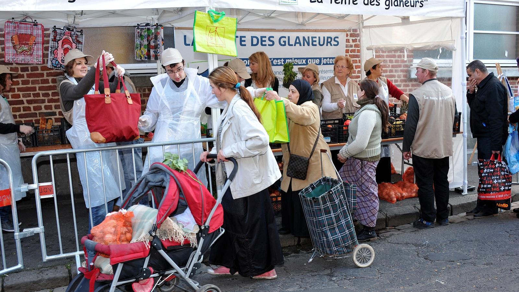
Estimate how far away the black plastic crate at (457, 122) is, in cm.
646.9
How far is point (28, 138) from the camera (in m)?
6.121
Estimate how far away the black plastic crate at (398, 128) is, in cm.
625.4
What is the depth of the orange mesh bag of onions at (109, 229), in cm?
311.9
